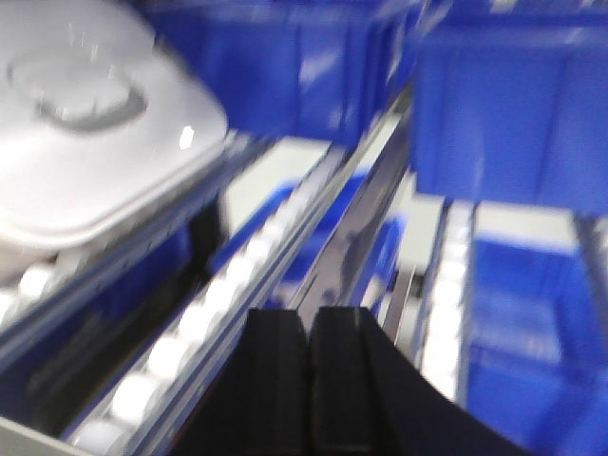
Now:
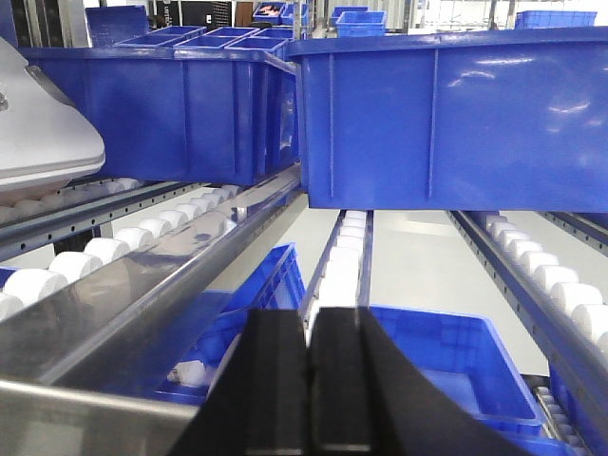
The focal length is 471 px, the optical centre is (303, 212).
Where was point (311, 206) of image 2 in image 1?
[418, 190]
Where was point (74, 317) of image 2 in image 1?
hidden
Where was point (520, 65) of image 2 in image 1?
out of view
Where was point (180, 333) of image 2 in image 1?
hidden
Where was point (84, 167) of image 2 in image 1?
[212, 154]
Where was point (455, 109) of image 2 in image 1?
[588, 112]
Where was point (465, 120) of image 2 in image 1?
[597, 123]
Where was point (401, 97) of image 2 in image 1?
[528, 96]
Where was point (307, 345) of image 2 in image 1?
on the gripper
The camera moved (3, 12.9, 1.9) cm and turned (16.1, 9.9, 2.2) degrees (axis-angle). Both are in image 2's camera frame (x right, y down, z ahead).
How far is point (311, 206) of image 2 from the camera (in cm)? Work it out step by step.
Match in image 1: (418, 190)
Lens distortion: small
With the camera's turn undone = (418, 190) rotated by (-16.1, -9.9, -2.2) degrees = (337, 321)
Disparity in y = 321 - 206 = 115 px
Pixels from centre = 321 - 212 = 109 px
Depth = (focal length · move down - pixels from centre · move ahead) / disparity = (471 · 12.9 - 109 · 1.9) / 115 = (6075.9 - 207.1) / 115 = 5868.8 / 115 = 51.0 cm
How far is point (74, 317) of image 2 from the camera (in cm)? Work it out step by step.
Match in image 1: hidden, so can't triangulate
Depth ≈ 18.5 cm
